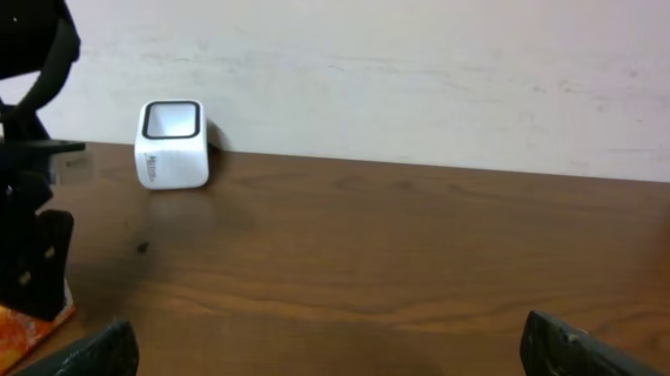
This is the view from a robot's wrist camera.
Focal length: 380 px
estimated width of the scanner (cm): 8.9
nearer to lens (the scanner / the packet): packet
